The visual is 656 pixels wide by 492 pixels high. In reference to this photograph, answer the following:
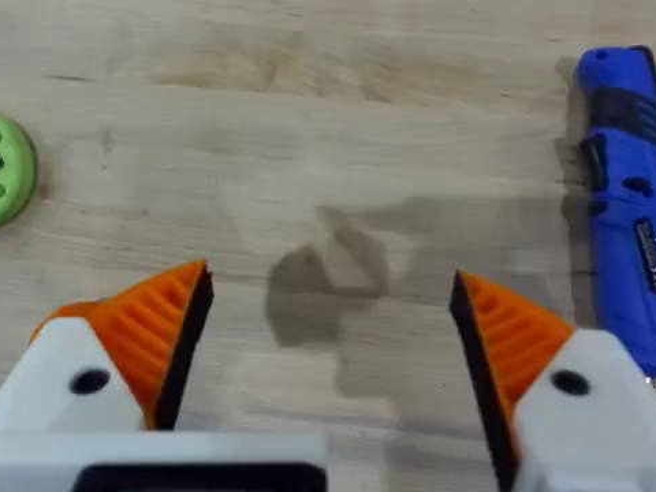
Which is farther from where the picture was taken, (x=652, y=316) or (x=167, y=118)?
(x=167, y=118)

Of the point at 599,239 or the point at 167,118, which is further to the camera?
the point at 167,118

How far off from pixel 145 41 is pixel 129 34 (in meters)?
0.014

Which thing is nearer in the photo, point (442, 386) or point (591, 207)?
point (591, 207)

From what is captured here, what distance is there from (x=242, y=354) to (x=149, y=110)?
189 millimetres

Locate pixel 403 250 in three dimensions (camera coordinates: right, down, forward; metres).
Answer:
(0.053, 0.003, 0.350)

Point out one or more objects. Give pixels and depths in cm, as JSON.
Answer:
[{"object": "blue screwdriver", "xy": [627, 234], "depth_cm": 30.4}]

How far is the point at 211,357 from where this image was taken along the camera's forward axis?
0.358 metres

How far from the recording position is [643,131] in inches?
11.98

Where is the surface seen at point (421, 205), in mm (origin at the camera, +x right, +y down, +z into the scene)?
(65, -28, 349)

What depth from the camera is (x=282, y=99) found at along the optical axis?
354mm

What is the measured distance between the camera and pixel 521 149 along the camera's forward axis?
345mm

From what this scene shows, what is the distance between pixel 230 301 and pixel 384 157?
0.149m

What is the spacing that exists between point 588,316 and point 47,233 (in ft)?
1.273

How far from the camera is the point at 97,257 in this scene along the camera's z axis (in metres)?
0.362

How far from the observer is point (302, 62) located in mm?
353

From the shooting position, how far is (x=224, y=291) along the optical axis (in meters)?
0.357

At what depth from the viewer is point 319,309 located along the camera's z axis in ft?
1.160
